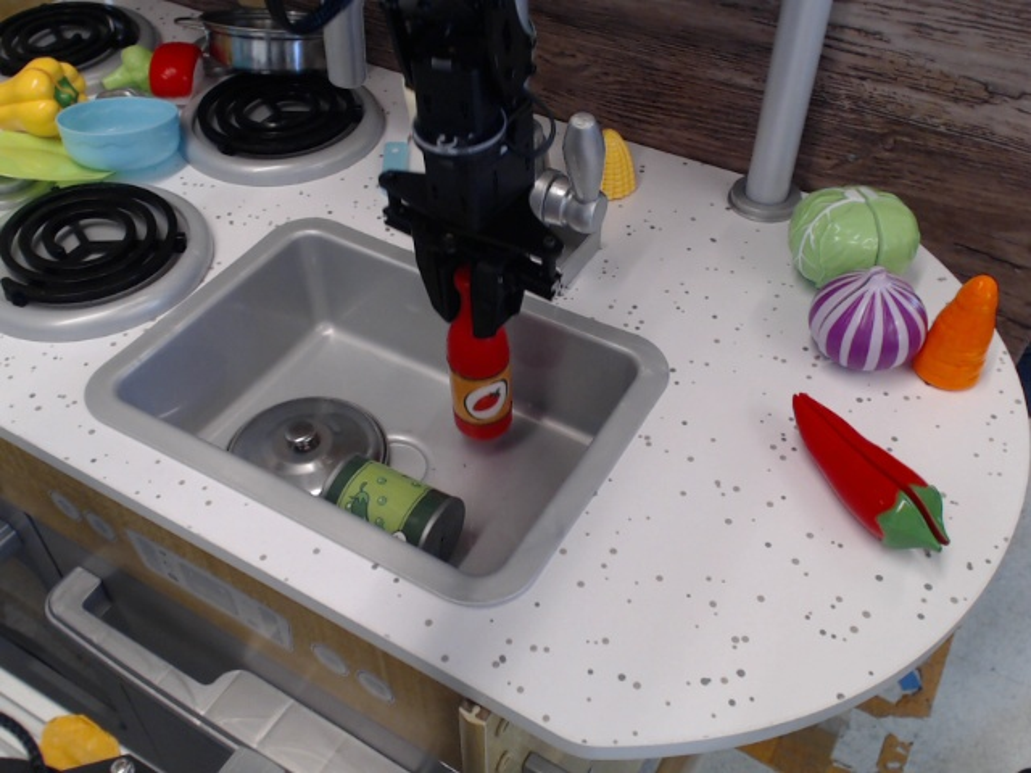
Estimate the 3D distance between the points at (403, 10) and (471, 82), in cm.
4.2
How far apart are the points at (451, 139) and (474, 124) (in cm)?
1.4
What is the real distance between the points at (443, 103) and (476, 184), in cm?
3.8
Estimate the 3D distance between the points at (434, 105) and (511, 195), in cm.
6.4
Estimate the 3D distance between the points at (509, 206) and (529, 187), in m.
0.016
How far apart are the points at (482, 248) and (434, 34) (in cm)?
10.0
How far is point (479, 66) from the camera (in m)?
0.379
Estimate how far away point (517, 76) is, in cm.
40.1
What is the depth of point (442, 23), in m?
0.359
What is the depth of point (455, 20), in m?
0.348
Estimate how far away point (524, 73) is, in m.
0.407
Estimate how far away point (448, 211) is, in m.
0.437
